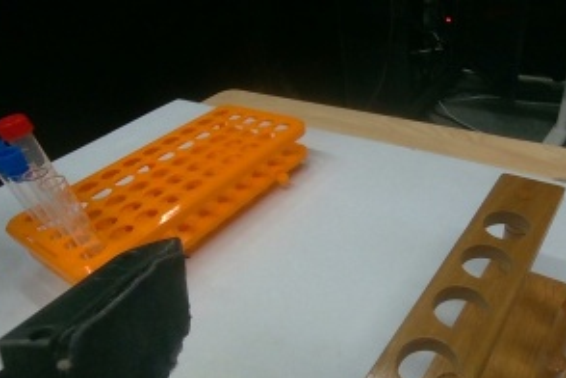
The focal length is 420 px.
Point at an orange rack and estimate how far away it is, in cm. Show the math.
Location: (168, 193)
Edge pixels: (46, 264), (303, 126)
Apparent size = √((303 - 46)² + (264 - 126)²) = 292 px
Physical size ≈ 23.8 cm
Distance = focal length · physical size / apparent size = 420 · 23.8 / 292 = 34.2 cm
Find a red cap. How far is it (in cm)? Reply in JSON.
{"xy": [12, 128], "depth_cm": 29.7}
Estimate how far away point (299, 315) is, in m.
0.29
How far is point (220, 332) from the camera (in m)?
0.28
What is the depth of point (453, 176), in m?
0.39
